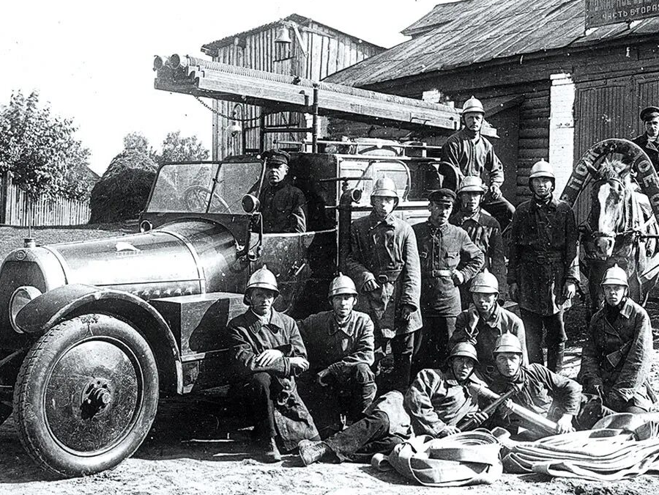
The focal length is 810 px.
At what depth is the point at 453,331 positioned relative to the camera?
6.82 m

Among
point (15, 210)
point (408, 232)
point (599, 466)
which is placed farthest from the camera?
point (15, 210)

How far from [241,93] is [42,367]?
358cm

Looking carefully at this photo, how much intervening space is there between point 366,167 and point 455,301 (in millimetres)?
1419

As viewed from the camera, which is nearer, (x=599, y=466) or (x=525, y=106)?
(x=599, y=466)

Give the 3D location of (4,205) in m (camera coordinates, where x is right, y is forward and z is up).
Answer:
(-9.47, 23.86, 1.22)

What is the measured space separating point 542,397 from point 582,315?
5.37 metres

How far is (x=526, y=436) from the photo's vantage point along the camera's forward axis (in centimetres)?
573

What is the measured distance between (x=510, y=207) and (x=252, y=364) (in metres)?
3.92

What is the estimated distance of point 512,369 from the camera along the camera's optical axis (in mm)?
5809

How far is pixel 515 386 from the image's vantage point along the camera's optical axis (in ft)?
19.2

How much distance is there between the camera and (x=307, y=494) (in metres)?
4.79

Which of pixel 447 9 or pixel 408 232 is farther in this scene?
pixel 447 9

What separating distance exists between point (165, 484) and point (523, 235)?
3967mm

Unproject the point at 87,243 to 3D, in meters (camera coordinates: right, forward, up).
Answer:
(-1.77, 5.98, 0.03)

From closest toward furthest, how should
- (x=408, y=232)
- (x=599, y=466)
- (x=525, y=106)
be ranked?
(x=599, y=466)
(x=408, y=232)
(x=525, y=106)

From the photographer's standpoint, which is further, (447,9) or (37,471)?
(447,9)

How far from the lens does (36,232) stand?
2045 cm

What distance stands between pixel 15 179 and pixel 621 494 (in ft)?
77.0

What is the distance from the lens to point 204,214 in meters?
6.74

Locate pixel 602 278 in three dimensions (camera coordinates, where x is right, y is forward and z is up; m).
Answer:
(2.65, 7.78, -0.30)

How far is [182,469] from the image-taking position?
17.2ft

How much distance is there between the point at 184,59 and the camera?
695 centimetres
